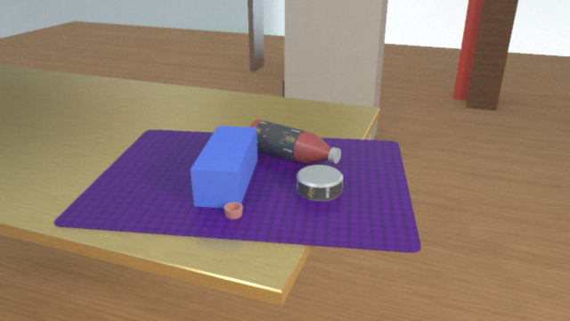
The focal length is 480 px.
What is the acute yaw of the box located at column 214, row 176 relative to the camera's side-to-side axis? roughly 84°
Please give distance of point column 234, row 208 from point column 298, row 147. roughly 20.6 centimetres
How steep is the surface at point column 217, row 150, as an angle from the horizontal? roughly 0°
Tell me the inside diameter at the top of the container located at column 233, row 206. roughly 2.5 centimetres
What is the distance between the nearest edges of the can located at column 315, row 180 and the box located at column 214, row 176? roughly 9.3 centimetres
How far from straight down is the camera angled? roughly 64°
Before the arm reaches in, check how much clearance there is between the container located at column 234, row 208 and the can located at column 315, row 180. roughly 11.4 centimetres
